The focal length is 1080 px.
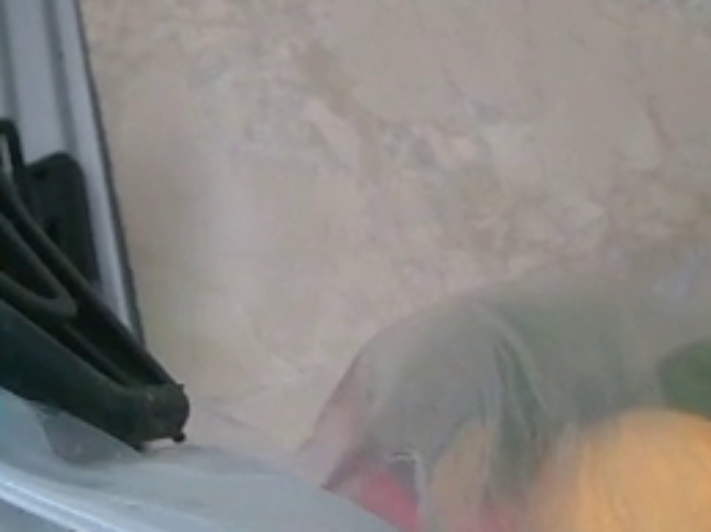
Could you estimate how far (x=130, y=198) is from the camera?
1.683 feet

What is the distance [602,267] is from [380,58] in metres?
0.15

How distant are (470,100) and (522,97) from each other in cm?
2.3

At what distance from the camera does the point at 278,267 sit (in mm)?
469

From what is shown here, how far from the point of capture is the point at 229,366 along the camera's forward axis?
1.505 feet

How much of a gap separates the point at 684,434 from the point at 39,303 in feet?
0.66

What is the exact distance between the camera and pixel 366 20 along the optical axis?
50.7 centimetres

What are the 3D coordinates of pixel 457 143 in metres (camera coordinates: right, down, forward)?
(0.044, -0.052, 0.462)

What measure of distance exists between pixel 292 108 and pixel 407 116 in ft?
0.19

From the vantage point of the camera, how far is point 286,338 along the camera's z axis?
45.4 centimetres

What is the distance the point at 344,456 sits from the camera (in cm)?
41.1

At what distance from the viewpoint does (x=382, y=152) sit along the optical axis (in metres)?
0.47

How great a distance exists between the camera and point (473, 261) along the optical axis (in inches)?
17.22

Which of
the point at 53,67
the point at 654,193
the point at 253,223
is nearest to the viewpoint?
the point at 654,193

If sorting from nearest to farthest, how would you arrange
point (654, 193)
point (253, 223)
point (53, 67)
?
point (654, 193), point (253, 223), point (53, 67)

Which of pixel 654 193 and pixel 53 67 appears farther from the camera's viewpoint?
pixel 53 67

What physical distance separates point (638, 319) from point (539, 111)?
0.10 metres

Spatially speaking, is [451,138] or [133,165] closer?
[451,138]

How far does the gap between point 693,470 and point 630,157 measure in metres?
0.19

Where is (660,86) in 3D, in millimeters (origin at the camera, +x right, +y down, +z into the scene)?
(126, -74, 440)

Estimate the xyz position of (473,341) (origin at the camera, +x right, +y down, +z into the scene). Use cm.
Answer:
(4.6, 2.9, 41.6)

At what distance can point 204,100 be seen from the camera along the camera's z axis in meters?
0.52

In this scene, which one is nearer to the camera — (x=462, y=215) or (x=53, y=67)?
(x=462, y=215)
